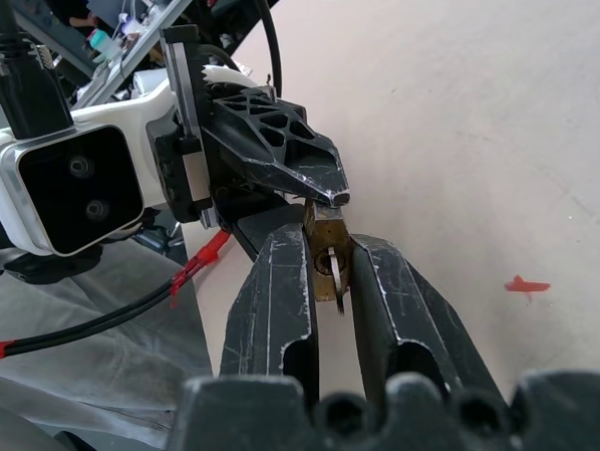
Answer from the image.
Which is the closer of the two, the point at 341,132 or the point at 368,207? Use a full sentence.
Weighing the point at 341,132 against the point at 368,207 for camera distance, the nearer is the point at 368,207.

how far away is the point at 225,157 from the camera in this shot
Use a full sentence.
From the look of it, the point at 225,157 is 0.138 metres from the camera.

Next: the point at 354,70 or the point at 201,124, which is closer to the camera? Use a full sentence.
Depth-wise, of the point at 354,70 and the point at 201,124, the nearer is the point at 201,124.

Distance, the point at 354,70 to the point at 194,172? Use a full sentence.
The distance of the point at 354,70 from the point at 194,172 is about 0.255 metres.

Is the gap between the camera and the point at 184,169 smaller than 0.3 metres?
Yes

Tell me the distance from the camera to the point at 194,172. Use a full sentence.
The point at 194,172 has a depth from the camera of 0.150 metres.

